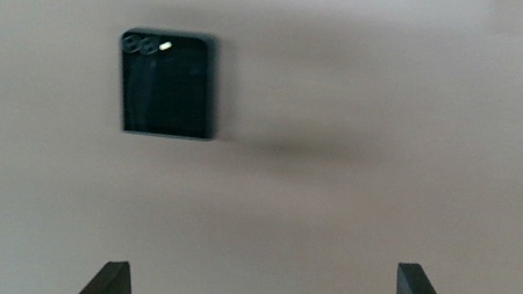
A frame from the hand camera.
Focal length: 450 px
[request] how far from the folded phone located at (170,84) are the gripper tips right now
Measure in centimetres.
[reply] 21.1
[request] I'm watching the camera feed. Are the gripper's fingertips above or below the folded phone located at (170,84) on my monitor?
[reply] below
